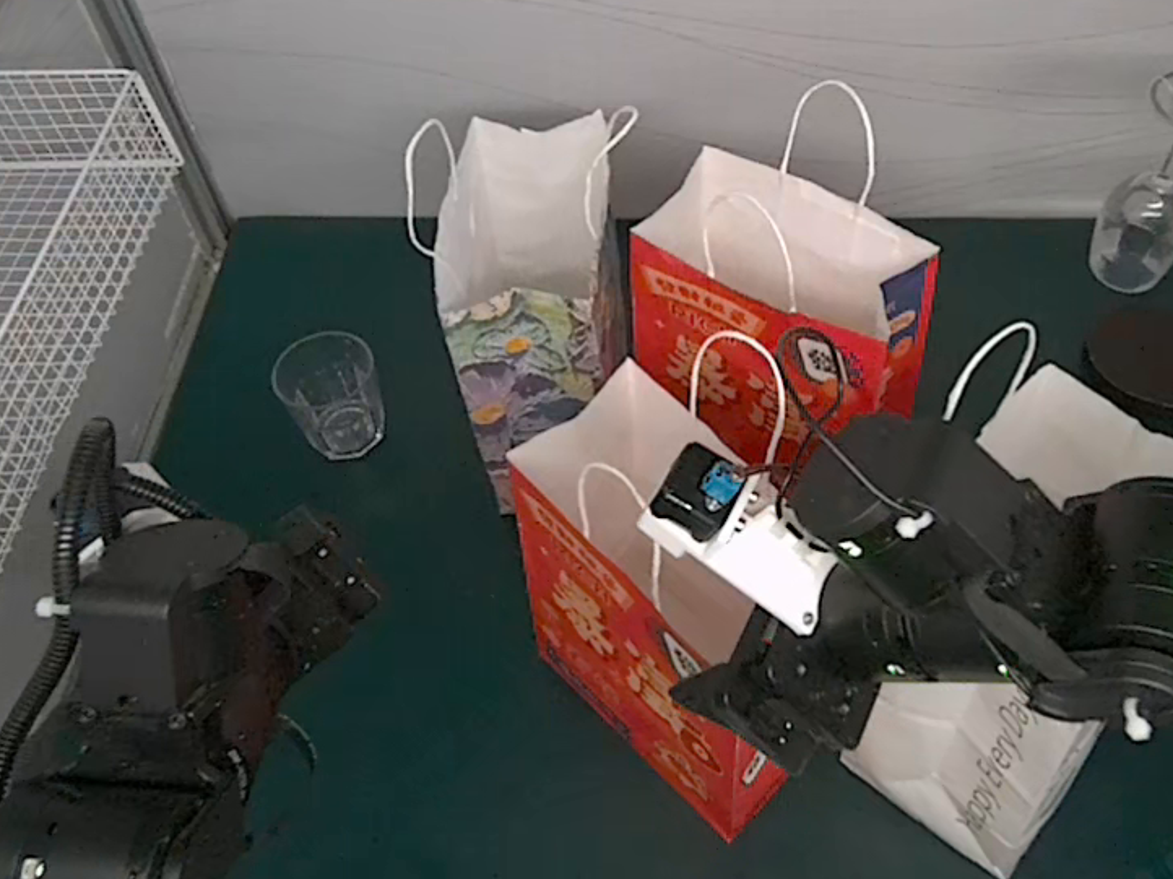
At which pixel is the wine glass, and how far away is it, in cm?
(1141, 233), 94.5 cm
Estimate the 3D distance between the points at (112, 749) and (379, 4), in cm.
75.0
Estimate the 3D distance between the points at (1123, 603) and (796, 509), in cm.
12.3
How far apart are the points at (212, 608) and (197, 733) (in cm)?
4.9
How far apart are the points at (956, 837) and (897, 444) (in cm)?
49.9
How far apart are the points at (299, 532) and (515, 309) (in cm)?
26.4
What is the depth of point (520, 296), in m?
0.83
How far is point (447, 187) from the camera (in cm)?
89.0
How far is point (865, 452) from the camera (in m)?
0.45
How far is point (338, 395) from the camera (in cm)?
106.6
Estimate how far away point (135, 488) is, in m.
0.55
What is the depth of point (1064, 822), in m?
0.83
